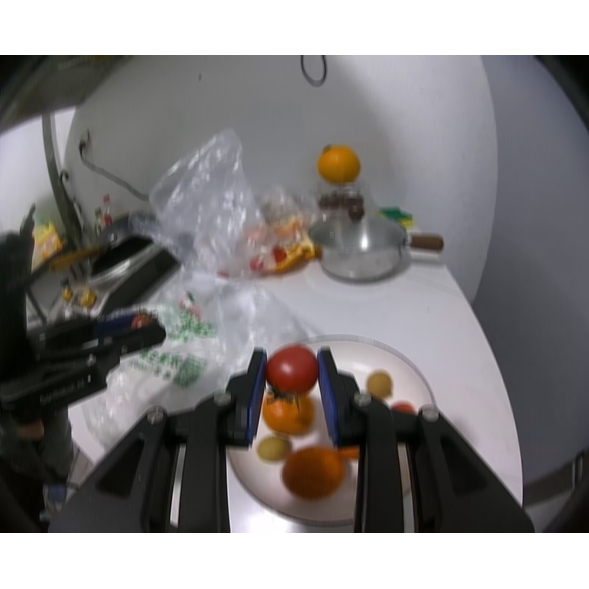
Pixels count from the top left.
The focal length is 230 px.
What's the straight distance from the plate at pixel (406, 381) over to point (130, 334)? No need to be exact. 0.23 metres
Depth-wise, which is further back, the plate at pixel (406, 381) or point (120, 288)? point (120, 288)
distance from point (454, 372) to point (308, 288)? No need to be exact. 0.25 metres
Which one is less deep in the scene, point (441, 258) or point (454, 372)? point (454, 372)
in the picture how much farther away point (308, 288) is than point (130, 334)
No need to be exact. 0.24 metres
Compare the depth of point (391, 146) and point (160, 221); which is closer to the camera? point (160, 221)
